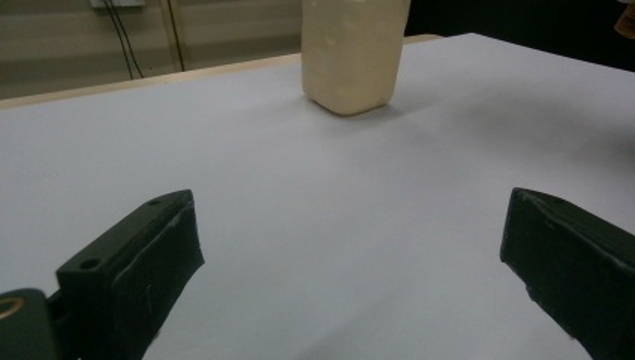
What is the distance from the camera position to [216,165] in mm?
258

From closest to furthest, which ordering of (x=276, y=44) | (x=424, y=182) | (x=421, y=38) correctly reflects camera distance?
(x=424, y=182)
(x=421, y=38)
(x=276, y=44)

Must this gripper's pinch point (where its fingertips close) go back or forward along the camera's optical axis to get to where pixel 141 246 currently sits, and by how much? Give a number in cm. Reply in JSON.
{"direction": "back", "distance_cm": 4.6}

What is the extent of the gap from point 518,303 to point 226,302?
6.03 inches

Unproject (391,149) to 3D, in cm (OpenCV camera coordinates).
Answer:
(6.5, -2.8, 28.9)

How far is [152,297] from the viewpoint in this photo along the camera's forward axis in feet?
0.230

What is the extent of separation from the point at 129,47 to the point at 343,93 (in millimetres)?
1267

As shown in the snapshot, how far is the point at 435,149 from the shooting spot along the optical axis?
292mm

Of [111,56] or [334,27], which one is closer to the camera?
[334,27]

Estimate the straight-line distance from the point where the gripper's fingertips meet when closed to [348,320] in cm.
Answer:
7.8

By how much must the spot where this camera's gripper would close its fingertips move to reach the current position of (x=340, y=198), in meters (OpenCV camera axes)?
(0.007, 0.006, 0.119)

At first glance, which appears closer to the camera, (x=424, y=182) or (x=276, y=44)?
(x=424, y=182)

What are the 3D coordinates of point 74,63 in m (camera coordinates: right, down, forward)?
(-0.880, -0.420, 1.163)

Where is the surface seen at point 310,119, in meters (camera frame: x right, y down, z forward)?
(-0.007, -0.061, 0.327)

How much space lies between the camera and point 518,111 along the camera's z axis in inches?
14.31

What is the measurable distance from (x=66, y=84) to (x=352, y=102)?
1.320 metres

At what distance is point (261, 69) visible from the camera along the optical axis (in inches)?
17.03

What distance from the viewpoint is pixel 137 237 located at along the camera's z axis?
68mm

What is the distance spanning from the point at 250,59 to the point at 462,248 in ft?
5.149

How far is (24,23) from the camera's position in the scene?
104.2 centimetres

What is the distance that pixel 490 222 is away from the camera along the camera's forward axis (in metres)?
0.219

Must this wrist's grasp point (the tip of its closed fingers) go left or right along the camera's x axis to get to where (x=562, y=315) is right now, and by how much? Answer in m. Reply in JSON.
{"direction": "right", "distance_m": 0.047}

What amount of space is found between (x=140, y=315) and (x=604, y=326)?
9.4 cm

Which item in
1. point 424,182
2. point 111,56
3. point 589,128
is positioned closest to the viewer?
point 424,182

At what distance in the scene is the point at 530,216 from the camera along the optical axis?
0.083 m

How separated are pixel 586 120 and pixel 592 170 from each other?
11.2cm

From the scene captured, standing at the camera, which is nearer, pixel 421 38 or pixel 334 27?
pixel 334 27
